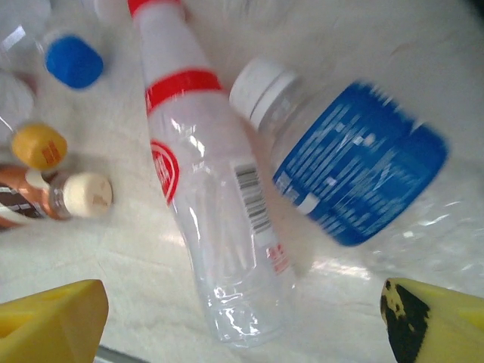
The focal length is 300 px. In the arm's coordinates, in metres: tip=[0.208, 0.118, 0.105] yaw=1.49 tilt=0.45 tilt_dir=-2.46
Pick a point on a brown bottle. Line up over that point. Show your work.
Brown bottle: at (87, 195)
Going straight down, the gripper lands at: (292, 218)
Offset right in the picture ≈ -0.137 m
Offset up in the picture ≈ 0.012 m
Picture right, in the arm's axes = (cos(yaw), sin(yaw)) = (cos(1.49), sin(1.49)) = (0.081, 0.997)
Picture up, in the arm's axes = (-sin(yaw), cos(yaw)) = (-0.997, 0.081)
Move = offset right × picture right + offset up × picture up = -0.137 × (0.081, 0.997) + 0.012 × (-0.997, 0.081) = (-0.023, -0.136) m
New position = tip + move = (0.208, 0.118) + (-0.023, -0.136) = (0.185, -0.018) m
Distance to move = √((-0.023)² + (-0.136)²) = 0.138 m
Already lined up (within 0.02 m)? 0.138 ≥ 0.02, so no
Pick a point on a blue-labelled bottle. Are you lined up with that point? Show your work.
Blue-labelled bottle: at (355, 174)
Going straight down, the gripper lands at: (292, 218)
Offset right in the picture ≈ 0.033 m
Offset up in the picture ≈ 0.036 m
Picture right, in the arm's axes = (cos(yaw), sin(yaw)) = (cos(1.49), sin(1.49)) = (0.081, 0.997)
Picture up, in the arm's axes = (-sin(yaw), cos(yaw)) = (-0.997, 0.081)
Move = offset right × picture right + offset up × picture up = 0.033 × (0.081, 0.997) + 0.036 × (-0.997, 0.081) = (-0.033, 0.036) m
New position = tip + move = (0.208, 0.118) + (-0.033, 0.036) = (0.175, 0.154) m
Distance to move = √((-0.033)² + 0.036²) = 0.049 m
Lined up (within 0.02 m)? 0.049 ≥ 0.02, so no
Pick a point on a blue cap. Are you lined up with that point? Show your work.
Blue cap: at (73, 60)
Going straight down, the gripper lands at: (292, 218)
Offset right in the picture ≈ -0.130 m
Offset up in the picture ≈ 0.099 m
Picture right, in the arm's axes = (cos(yaw), sin(yaw)) = (cos(1.49), sin(1.49)) = (0.081, 0.997)
Picture up, in the arm's axes = (-sin(yaw), cos(yaw)) = (-0.997, 0.081)
Move = offset right × picture right + offset up × picture up = -0.130 × (0.081, 0.997) + 0.099 × (-0.997, 0.081) = (-0.109, -0.122) m
New position = tip + move = (0.208, 0.118) + (-0.109, -0.122) = (0.099, -0.004) m
Distance to move = √((-0.109)² + (-0.122)²) = 0.164 m
Lined up (within 0.02 m)? 0.164 ≥ 0.02, so no
